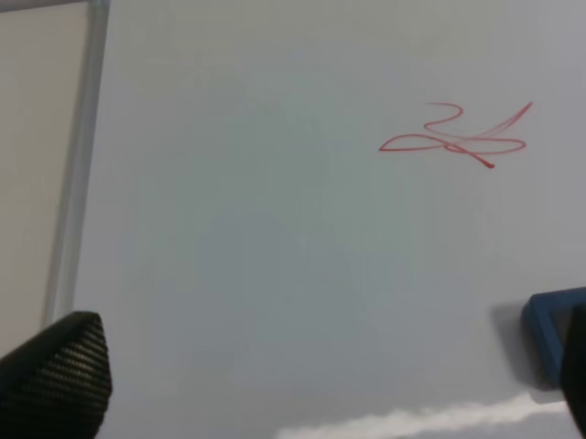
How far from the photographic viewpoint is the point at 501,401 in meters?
0.329

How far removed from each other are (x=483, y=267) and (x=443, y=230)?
3.7 centimetres

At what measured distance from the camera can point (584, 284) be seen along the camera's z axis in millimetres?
358

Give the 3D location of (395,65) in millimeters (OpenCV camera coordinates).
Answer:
(87, -127, 471)

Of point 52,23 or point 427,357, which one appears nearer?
point 427,357

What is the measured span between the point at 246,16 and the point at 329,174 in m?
0.194

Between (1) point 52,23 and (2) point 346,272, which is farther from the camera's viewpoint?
(1) point 52,23

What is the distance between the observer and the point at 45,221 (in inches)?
16.76

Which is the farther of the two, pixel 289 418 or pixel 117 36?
pixel 117 36

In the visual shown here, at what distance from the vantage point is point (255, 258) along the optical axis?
39.2 centimetres

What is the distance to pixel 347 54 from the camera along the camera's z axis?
0.481 metres

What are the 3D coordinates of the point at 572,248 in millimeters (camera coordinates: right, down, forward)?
(186, 21, 373)

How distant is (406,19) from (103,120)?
10.88 inches

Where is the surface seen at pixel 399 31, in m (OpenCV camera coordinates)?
(0.094, -0.162, 0.490)

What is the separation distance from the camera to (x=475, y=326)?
1.161 feet

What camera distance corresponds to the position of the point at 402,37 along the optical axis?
0.486 m

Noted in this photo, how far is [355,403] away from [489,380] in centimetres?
8.1

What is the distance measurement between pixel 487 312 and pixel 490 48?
9.23 inches

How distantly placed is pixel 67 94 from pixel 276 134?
194mm

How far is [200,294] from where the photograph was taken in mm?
382

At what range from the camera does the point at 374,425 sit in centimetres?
32.8
